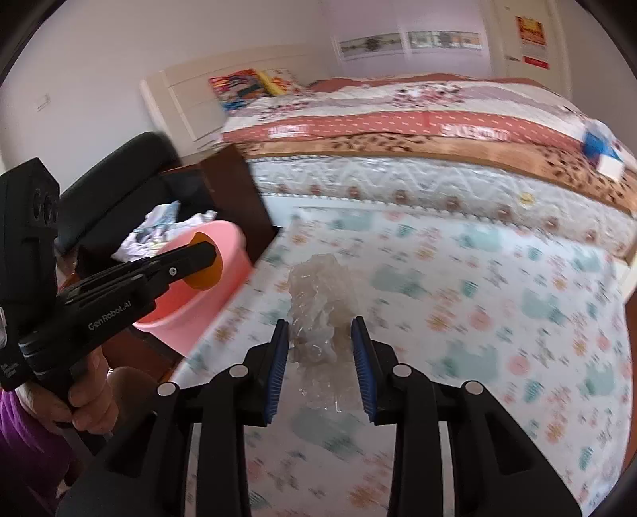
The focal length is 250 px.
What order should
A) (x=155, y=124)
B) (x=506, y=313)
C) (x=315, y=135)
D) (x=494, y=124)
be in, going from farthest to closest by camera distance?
(x=155, y=124)
(x=315, y=135)
(x=494, y=124)
(x=506, y=313)

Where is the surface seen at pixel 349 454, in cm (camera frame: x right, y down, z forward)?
(2.3, 14.8, 14.4)

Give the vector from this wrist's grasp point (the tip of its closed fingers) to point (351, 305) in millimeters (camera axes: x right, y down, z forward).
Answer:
(16, -13, 1)

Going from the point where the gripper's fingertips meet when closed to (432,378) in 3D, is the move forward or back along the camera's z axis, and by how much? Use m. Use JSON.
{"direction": "forward", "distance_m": 0.044}

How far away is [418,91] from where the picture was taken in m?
0.62

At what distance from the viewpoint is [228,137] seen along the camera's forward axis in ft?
3.30

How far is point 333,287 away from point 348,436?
0.12 metres

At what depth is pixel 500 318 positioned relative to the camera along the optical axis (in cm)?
18.7

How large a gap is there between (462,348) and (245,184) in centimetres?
93.3

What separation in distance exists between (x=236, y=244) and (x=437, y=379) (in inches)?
11.01

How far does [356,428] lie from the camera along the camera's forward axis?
0.16 meters

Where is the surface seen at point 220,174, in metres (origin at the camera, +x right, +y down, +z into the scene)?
(-0.365, -0.322, 0.811)

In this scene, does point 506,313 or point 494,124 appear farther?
point 494,124

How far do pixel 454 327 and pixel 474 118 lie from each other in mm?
559

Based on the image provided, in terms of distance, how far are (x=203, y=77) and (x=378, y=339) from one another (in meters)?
1.67

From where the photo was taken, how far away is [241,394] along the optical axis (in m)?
0.07

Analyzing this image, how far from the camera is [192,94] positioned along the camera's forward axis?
1.05 metres

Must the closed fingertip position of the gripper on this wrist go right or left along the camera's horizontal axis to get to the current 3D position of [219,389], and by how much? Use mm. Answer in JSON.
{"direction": "left", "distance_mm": 34}

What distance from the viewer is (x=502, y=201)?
1.629 ft

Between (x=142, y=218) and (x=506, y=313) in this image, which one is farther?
(x=142, y=218)

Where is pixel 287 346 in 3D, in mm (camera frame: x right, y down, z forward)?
(-16, 41, 113)

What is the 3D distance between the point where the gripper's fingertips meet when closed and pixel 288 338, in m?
0.02

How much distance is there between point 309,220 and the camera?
1.218ft

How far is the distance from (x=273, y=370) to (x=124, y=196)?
1.27 m

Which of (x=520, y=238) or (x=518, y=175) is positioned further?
(x=518, y=175)

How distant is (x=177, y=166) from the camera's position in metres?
0.87

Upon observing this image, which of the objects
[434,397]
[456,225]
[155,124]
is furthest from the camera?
[155,124]
